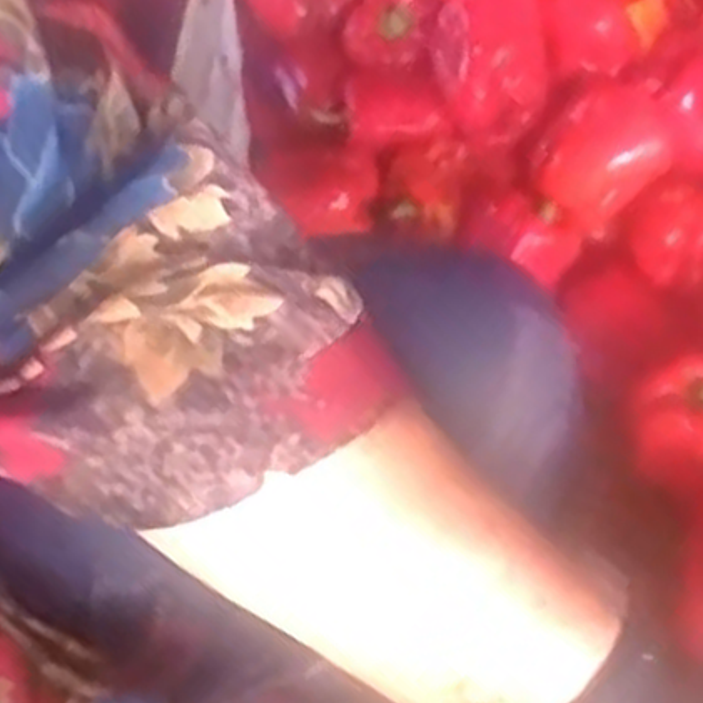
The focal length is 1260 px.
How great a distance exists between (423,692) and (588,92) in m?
0.654

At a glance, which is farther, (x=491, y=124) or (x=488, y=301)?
(x=491, y=124)

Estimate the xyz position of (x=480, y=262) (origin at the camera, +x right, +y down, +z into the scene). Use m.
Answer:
(0.042, -0.029, 0.416)

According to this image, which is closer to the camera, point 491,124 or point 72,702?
point 72,702

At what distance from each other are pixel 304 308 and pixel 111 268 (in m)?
0.052

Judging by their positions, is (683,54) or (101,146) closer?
(101,146)

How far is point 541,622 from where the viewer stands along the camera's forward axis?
0.333 metres

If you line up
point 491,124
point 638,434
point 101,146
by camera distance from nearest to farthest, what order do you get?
point 101,146
point 638,434
point 491,124

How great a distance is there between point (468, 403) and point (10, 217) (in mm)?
167

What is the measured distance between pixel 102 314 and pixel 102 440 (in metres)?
0.034

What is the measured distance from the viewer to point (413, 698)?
1.148 ft

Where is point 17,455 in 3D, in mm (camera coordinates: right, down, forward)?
(-91, 28, 343)

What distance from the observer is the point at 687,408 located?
82.4cm

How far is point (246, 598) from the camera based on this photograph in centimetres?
35.7

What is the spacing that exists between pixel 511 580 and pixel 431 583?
0.022 metres

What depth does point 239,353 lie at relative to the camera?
33.2cm

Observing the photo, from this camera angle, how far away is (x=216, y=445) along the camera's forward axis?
0.329 metres

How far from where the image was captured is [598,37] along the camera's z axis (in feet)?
3.082

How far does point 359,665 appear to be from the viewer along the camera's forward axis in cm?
35.3

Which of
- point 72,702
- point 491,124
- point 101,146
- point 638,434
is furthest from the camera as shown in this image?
point 491,124

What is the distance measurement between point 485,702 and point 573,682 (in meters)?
0.026

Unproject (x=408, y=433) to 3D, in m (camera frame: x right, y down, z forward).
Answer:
(0.016, 0.023, 0.347)

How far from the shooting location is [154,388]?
0.326 metres
